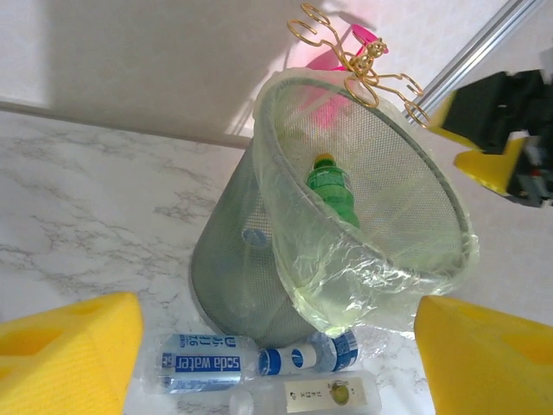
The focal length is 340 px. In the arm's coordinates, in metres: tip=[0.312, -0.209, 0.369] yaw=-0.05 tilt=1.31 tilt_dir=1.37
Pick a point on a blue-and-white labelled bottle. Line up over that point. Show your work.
Blue-and-white labelled bottle: pixel (307, 354)
Where the gripper would land: below the image
Offset right in the image ≈ 0.219 m
Offset up in the image ≈ 0.121 m
Image right, in the arm's axes = (cos(yaw), sin(yaw)) = (cos(-0.05), sin(-0.05)) = (0.999, -0.050)
Image up, in the arm's axes = (-sin(yaw), cos(yaw)) = (0.050, 0.999)
Move = offset right × image right + offset up × image up = 0.219 × (0.999, -0.050) + 0.121 × (0.050, 0.999) = (0.225, 0.110) m
Target = tip + move = (0.312, -0.209) + (0.225, 0.110) = (0.537, -0.099) m
Distance to move = √(0.225² + 0.110²) = 0.250 m
Lined up already (within 0.02 m)? 0.250 ≥ 0.02, so no
